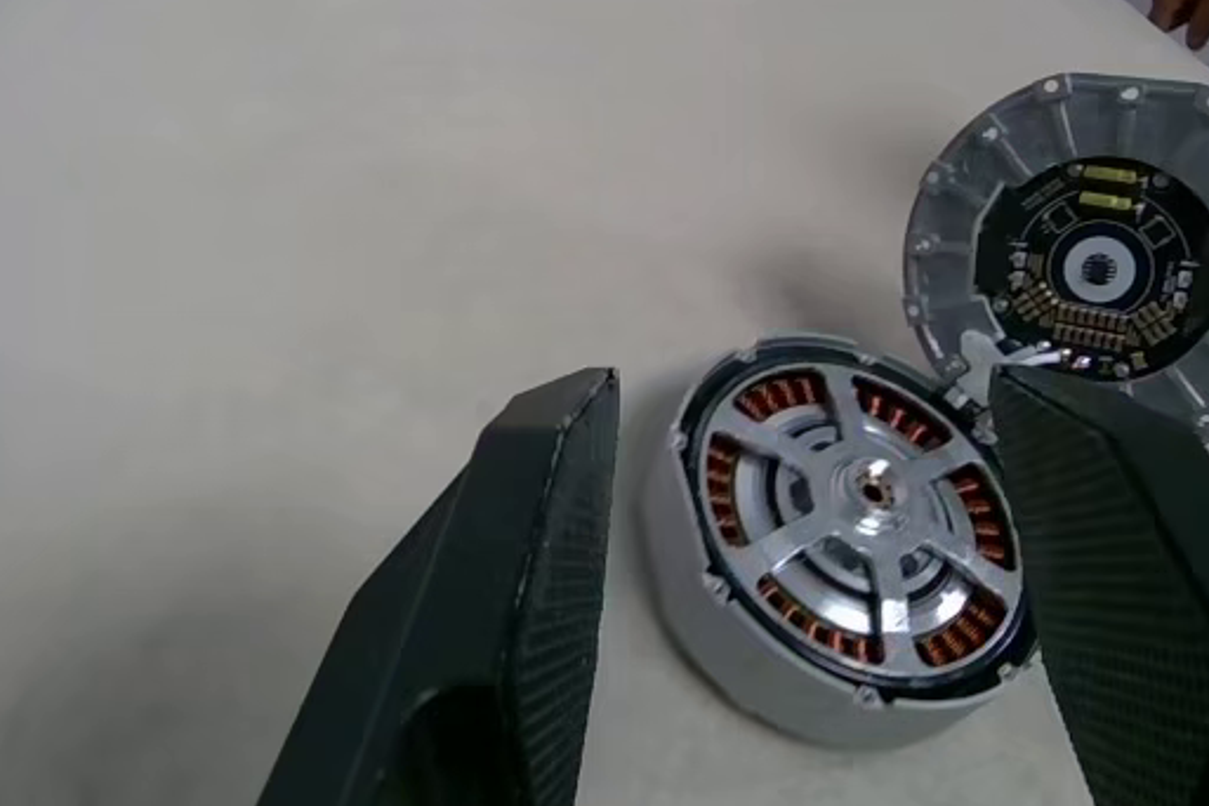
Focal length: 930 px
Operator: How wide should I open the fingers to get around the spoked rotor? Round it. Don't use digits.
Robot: Three inches
